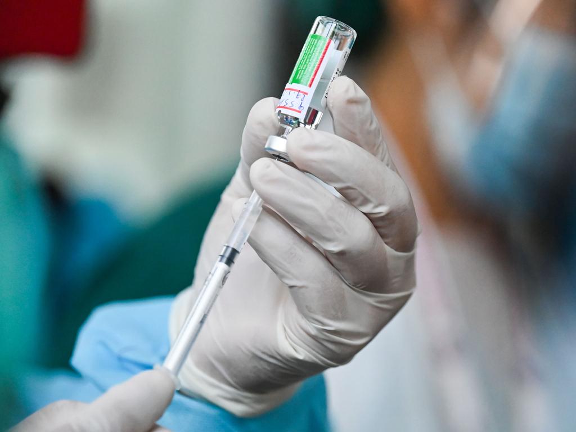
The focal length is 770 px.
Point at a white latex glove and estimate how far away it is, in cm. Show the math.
Position in the image: (301, 259)
Edges: (234, 413), (368, 99)
Size in pixels = √((368 − 234)² + (413 − 99)²) = 341 px
True size ≈ 11.1 cm
Depth = focal length × true size / size in pixels = 770 × 11.1 / 341 = 25.1 cm
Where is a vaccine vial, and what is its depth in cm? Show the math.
Position in the image: (311, 79)
Edges: (274, 155), (340, 22)
Size in pixels = √((340 − 274)² + (155 − 22)²) = 148 px
True size ≈ 4.5 cm
Depth = focal length × true size / size in pixels = 770 × 4.5 / 148 = 23.4 cm
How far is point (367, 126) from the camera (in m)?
0.25
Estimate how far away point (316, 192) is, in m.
0.24
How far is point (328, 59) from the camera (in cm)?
23.2
